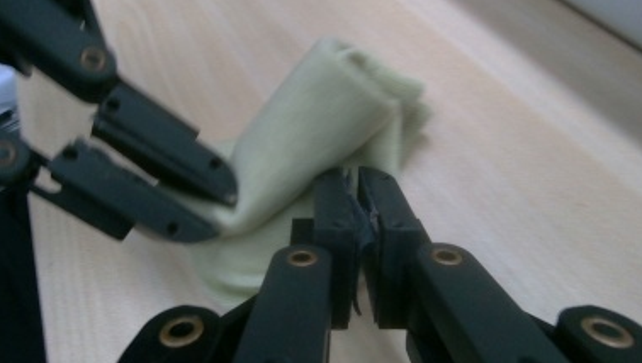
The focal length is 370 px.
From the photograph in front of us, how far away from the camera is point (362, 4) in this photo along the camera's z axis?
18.0cm

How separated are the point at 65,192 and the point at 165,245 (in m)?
0.06

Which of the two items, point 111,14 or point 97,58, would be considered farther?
point 111,14

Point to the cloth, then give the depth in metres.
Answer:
[332,114], 0.086 metres

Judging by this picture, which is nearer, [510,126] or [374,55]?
[510,126]

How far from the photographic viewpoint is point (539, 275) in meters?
0.11

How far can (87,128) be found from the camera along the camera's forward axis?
0.572 feet

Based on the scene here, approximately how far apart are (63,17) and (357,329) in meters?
0.11

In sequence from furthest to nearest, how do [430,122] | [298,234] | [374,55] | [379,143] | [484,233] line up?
[374,55], [430,122], [484,233], [379,143], [298,234]

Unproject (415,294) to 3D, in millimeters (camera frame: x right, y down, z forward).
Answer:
(17, 21, 68)

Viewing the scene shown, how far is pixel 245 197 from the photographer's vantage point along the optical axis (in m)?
0.09

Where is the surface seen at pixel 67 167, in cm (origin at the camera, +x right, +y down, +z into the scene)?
(-5.5, -0.3, 7.9)

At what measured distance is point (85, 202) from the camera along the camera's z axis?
87 millimetres

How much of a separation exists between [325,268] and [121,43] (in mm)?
199

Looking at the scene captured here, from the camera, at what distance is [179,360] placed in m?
0.05

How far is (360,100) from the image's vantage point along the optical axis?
0.283ft

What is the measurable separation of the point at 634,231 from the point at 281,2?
0.585 ft

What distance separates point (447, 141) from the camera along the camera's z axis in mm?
138
